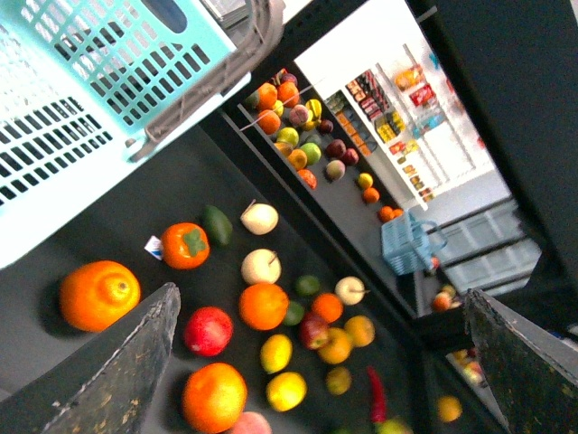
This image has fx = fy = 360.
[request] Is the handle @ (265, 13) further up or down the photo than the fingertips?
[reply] Up
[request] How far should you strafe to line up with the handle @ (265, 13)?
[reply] Left 0.9 inches
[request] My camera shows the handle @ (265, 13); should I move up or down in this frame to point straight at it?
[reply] Up
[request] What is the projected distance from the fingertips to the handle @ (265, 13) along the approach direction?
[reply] Approximately 7.7 inches
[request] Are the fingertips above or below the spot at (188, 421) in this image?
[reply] Above
